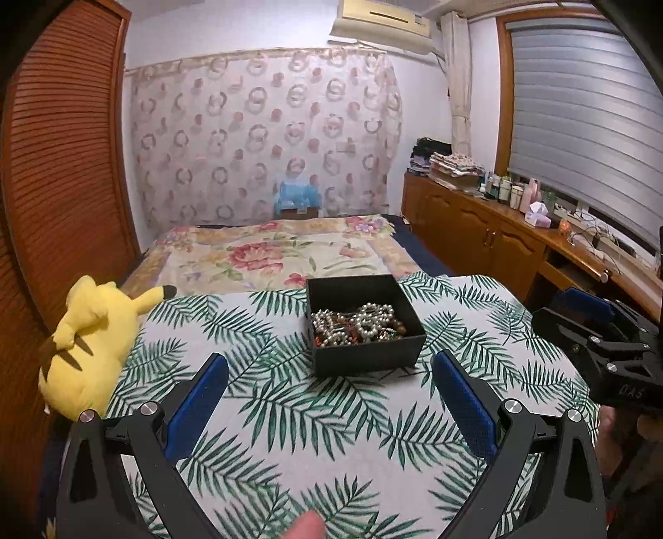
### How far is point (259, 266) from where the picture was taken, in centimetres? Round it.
Around 106 centimetres.

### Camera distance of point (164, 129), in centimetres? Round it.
Close to 145 centimetres.

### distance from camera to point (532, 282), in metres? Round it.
Depth: 1.04 metres.

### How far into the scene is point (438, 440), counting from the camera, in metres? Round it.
It's roughly 0.21 metres from the lens.

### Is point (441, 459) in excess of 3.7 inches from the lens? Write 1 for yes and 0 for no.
1

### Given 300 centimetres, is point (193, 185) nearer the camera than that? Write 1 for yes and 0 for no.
1

